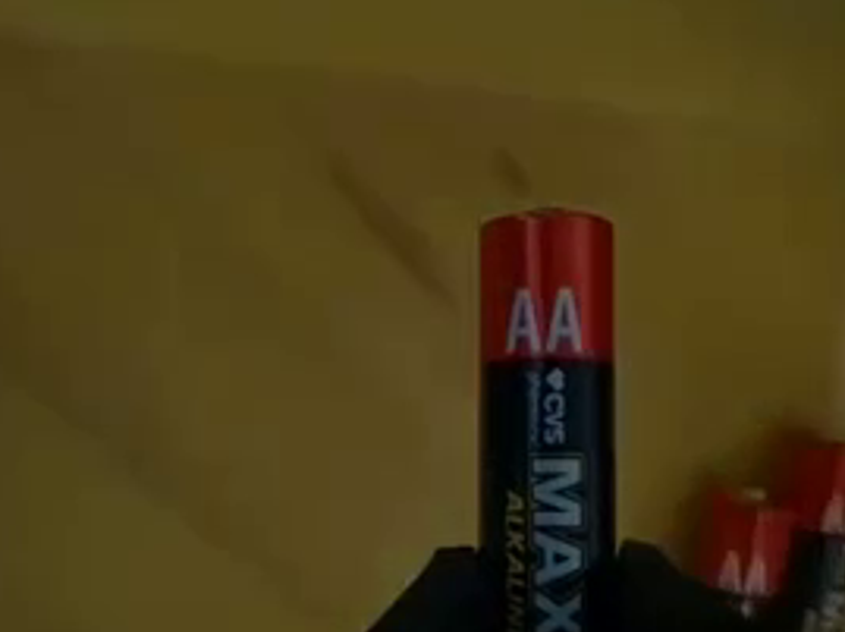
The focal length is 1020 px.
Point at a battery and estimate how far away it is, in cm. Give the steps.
Pixel: (545, 249)
Endpoints: (482, 454), (610, 454)
Apparent size = 610 - 482 = 128 px
Actual size ≈ 1.2 cm
Depth = focal length · actual size / apparent size = 1020 · 1.2 / 128 = 9.6 cm
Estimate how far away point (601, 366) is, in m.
0.099
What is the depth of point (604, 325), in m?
0.100
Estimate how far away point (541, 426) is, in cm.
9.6
